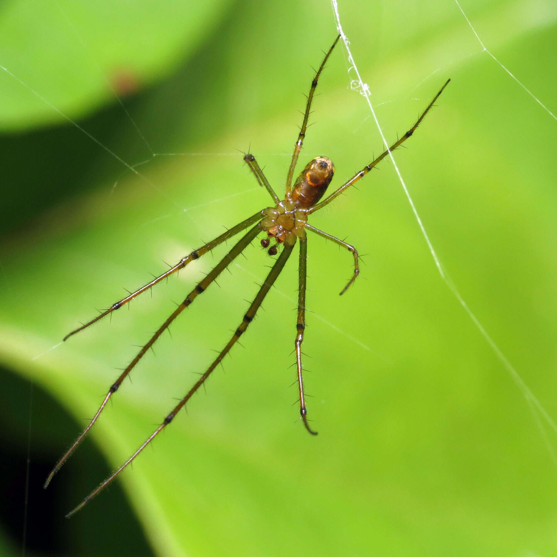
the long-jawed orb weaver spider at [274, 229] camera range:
0.042 m
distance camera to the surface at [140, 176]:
0.047 m
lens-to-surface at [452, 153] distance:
0.045 m
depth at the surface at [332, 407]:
0.042 m
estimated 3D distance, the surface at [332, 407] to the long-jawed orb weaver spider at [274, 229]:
0.011 m
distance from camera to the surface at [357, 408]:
0.042 m
